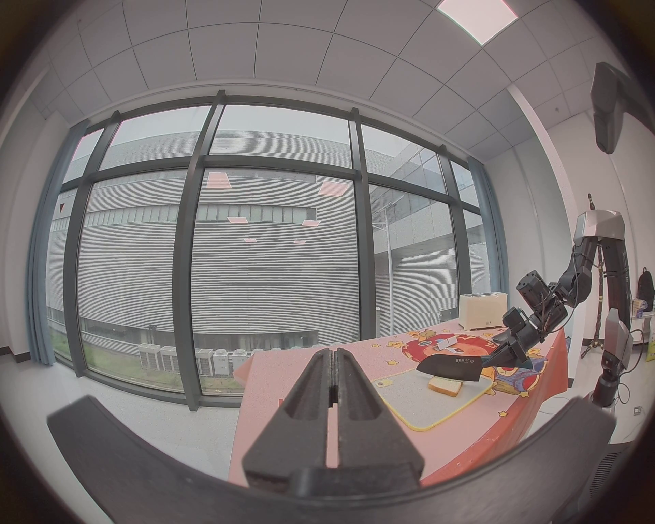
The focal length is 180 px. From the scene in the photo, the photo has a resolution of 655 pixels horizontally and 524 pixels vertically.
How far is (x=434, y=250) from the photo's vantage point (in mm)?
1816

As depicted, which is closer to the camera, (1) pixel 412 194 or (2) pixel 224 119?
(2) pixel 224 119

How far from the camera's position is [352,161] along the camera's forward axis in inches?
65.19

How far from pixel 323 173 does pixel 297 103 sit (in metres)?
0.954

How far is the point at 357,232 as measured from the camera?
62.45 inches

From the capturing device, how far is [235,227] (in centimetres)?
130.5

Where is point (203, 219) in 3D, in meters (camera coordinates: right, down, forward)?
(-0.983, -0.325, 1.234)

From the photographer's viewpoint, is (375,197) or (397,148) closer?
(375,197)

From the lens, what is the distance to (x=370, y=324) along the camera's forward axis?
4.484 feet

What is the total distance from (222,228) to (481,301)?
1716mm

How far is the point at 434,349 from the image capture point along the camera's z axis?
0.524m

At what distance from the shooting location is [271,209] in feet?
4.590

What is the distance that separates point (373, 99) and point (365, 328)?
7.684 feet

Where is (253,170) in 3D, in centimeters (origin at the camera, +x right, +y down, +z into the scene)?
(-62.9, -77.4, 137.8)

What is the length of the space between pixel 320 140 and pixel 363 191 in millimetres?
725

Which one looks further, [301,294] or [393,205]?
[393,205]

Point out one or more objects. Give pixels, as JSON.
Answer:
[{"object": "suspended tile ceiling", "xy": [273, 47]}]

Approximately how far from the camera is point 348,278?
1.524 metres
